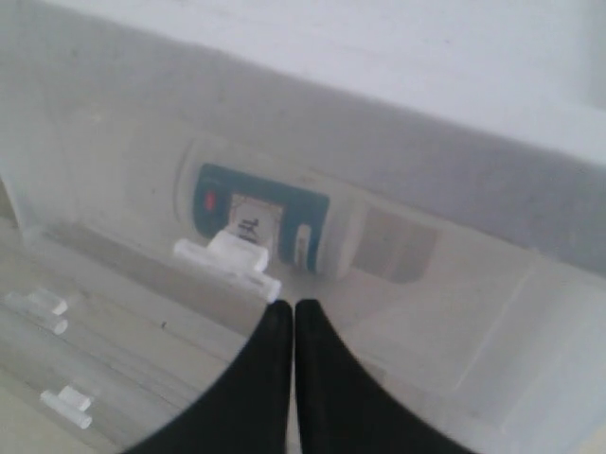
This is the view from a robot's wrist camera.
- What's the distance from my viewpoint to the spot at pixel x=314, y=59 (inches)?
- About 3.0 inches
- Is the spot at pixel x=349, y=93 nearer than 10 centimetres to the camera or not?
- Yes
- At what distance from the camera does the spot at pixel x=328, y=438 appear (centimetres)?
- About 6.1 centimetres
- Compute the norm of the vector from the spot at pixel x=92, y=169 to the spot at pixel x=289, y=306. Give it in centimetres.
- About 7.2 centimetres
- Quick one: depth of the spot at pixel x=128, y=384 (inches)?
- About 7.8 inches
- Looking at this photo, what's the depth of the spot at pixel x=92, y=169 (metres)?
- About 0.136 metres
